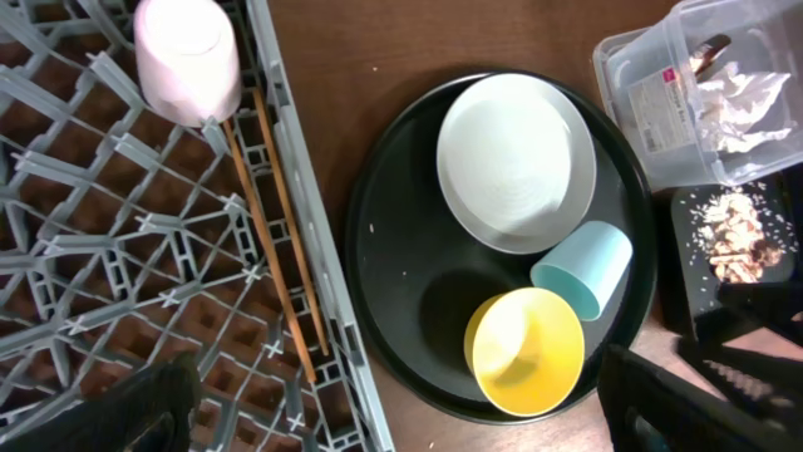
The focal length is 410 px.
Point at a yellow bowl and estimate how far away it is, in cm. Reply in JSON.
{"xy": [522, 343], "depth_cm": 42.8}
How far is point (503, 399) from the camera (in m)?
0.384
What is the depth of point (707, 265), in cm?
51.2
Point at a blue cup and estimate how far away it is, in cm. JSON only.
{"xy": [579, 271], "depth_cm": 37.8}
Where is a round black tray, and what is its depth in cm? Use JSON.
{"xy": [424, 274], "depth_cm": 40.7}
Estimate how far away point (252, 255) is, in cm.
34.9
